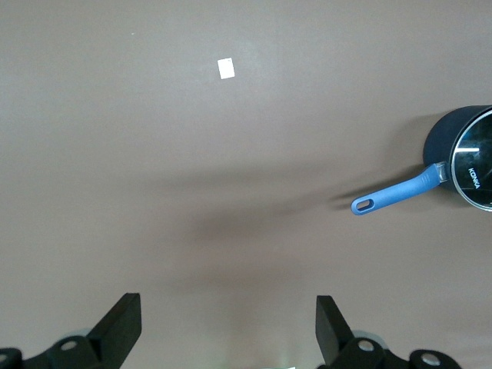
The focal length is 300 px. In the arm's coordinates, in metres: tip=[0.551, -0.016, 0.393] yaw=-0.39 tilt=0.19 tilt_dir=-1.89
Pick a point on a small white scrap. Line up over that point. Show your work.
Small white scrap: at (226, 67)
Where the gripper would land: (239, 161)
Gap right in the image ≈ -0.017 m
Gap up in the image ≈ 0.163 m
Image right, in the arm's axes = (cos(yaw), sin(yaw)) = (cos(-0.39), sin(-0.39)) = (0.925, -0.380)
Image up, in the arm's axes = (-sin(yaw), cos(yaw)) = (0.380, 0.925)
Move = gap right · image right + gap up · image up = -0.017 · (0.925, -0.380) + 0.163 · (0.380, 0.925) = (0.046, 0.157) m
New position = tip + move = (0.551, -0.016) + (0.046, 0.157) = (0.597, 0.141) m
Distance to move = √(0.046² + 0.157²) = 0.164 m
Lined up before moving (within 0.02 m)? 0.164 ≥ 0.02, so no
